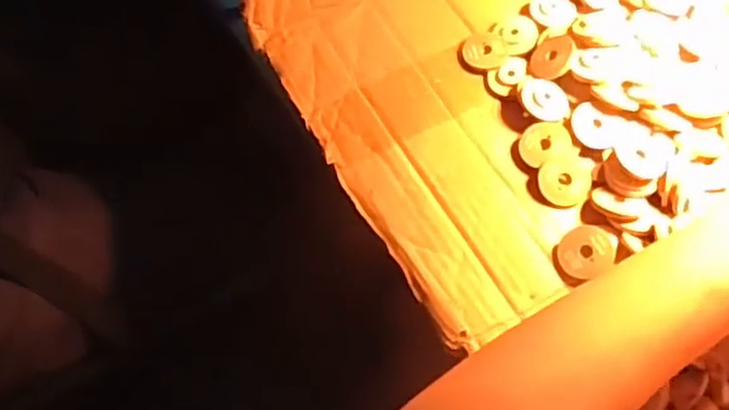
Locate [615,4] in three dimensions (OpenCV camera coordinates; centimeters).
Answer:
(14.5, -11.6, 41.2)

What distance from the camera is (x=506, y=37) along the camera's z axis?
1.396 ft

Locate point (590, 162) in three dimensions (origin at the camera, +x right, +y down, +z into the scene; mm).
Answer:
(122, -23, 385)

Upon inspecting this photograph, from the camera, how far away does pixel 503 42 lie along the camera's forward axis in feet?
1.394

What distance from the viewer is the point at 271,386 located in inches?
26.10

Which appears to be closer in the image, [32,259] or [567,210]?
[567,210]

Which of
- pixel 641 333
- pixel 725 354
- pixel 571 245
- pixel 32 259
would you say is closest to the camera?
pixel 641 333

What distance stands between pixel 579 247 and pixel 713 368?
8.2 centimetres

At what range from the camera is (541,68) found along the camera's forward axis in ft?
1.335

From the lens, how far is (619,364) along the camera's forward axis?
0.254m

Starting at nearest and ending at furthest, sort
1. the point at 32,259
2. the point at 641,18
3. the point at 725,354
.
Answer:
the point at 725,354, the point at 641,18, the point at 32,259

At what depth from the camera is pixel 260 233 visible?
67.9cm

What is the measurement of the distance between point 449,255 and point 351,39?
0.493 feet

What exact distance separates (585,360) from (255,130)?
486mm

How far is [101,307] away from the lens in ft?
1.769

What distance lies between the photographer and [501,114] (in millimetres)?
412

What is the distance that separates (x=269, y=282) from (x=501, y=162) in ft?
1.117

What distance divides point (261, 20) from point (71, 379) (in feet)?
1.035

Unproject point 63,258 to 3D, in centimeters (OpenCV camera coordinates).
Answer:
(-22.0, 3.9, 52.1)

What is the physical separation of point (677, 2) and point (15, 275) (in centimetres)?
47.4

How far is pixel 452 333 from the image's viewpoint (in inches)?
13.85

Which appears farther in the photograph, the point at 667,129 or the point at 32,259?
the point at 32,259

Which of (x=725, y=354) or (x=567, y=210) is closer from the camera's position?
(x=725, y=354)
